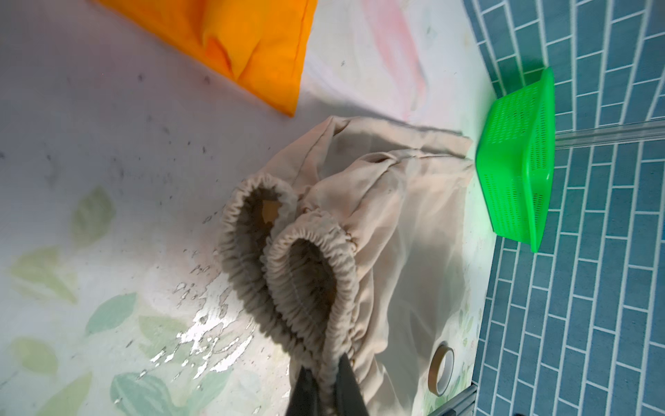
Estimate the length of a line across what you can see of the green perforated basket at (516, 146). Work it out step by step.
Physical size ≈ 35.2 cm
Opposite edges: (511, 238), (518, 90)
Apparent size = √((518 - 511)² + (238 - 90)²) = 148 px
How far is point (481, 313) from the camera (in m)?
0.714
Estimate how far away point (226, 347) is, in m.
0.186
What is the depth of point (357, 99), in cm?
25.6
